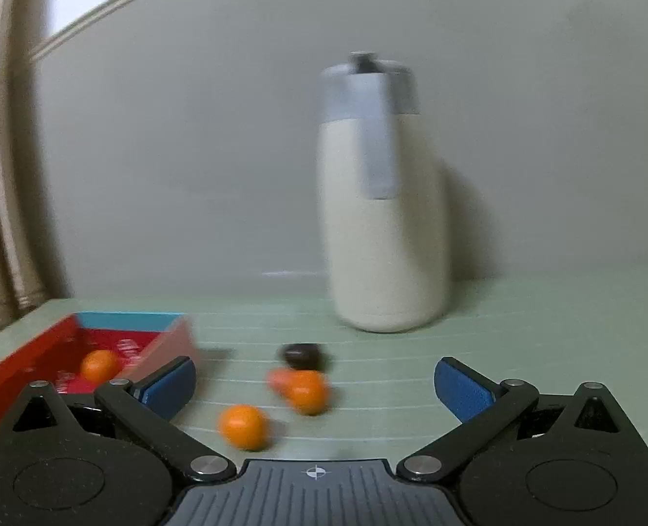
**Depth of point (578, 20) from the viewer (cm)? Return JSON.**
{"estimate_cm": 33.7}

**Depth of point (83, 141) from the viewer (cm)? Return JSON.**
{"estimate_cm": 54.0}

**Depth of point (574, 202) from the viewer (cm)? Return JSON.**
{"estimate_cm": 42.0}

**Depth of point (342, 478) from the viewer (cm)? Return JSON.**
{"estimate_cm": 5.4}

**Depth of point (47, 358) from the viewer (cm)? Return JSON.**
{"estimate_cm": 29.8}

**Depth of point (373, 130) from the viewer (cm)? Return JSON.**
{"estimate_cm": 26.5}

